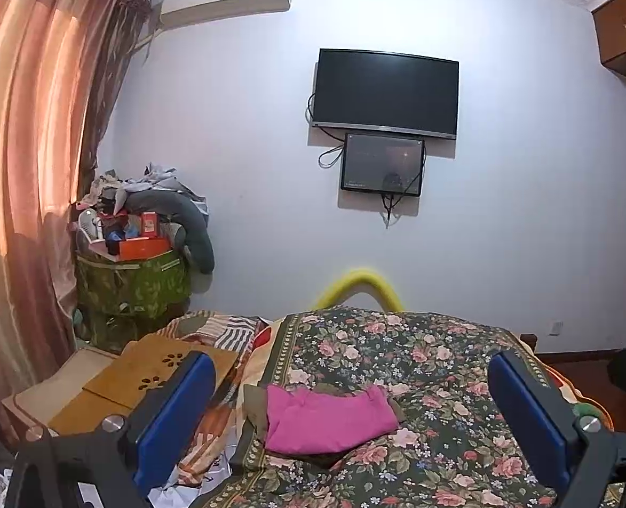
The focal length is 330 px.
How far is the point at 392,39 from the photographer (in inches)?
57.18

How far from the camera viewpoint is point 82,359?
0.95 metres

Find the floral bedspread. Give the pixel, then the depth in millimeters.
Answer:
[403,504], 335 millimeters

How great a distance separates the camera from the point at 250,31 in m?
1.56

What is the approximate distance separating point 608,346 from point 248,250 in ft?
8.37

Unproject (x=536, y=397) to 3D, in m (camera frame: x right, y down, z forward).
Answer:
(0.066, 0.043, 0.074)

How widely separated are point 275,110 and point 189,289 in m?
1.11

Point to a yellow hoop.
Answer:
(361, 277)

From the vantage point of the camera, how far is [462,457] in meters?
0.44

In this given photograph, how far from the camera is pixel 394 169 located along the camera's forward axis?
1.52m

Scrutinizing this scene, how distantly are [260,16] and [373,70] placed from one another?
0.79m

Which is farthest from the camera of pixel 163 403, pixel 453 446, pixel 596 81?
pixel 596 81

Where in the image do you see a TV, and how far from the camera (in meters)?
(384, 94), 1.458 meters

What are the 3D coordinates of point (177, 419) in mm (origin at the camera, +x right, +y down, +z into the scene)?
(-44, 51, 88)

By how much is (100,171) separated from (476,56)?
2352mm

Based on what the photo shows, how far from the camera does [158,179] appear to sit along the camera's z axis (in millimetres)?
1622

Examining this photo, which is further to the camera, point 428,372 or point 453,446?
point 428,372

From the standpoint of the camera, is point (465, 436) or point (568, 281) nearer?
point (465, 436)

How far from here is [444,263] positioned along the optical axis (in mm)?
1646

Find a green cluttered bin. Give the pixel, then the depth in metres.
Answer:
(134, 284), 1.417 metres

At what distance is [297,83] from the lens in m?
1.58
